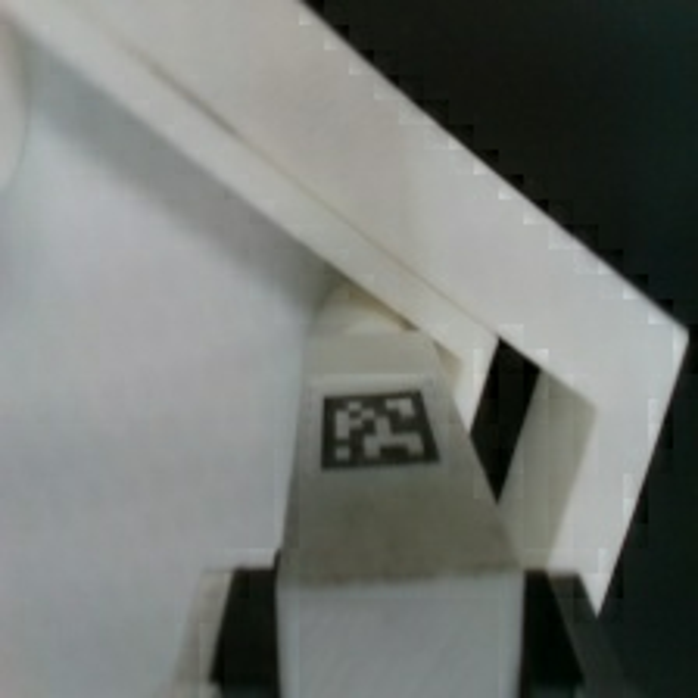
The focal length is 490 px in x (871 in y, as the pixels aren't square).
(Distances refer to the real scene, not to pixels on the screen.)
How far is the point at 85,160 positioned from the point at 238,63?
54 mm

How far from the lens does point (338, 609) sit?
0.06 m

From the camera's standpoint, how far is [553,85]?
0.15 m

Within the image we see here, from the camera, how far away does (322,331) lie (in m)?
0.14

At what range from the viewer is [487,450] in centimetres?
16.6

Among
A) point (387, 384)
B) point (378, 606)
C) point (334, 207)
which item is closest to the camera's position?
point (378, 606)

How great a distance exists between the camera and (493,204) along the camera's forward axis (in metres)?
0.12

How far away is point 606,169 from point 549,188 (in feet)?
0.06

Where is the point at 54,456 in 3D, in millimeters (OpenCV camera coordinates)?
(-90, 19, 148)

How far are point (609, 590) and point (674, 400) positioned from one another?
4.5cm

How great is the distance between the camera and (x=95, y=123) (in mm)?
133

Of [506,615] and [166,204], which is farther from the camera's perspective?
[166,204]

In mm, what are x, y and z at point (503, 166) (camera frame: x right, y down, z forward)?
(45, -30, 150)

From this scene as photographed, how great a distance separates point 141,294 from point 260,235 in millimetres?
35

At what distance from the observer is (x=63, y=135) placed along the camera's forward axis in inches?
5.24

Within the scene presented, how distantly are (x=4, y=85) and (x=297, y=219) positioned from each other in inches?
2.94

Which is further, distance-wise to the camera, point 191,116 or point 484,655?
point 191,116

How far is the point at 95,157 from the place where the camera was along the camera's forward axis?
0.443ft

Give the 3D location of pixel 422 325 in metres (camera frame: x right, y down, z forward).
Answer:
(0.018, -0.003, 0.126)

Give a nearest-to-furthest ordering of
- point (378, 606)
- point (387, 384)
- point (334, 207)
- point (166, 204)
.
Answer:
1. point (378, 606)
2. point (387, 384)
3. point (334, 207)
4. point (166, 204)

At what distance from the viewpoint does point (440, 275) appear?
0.408ft

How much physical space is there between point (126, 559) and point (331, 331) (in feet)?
0.26

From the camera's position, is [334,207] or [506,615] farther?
[334,207]
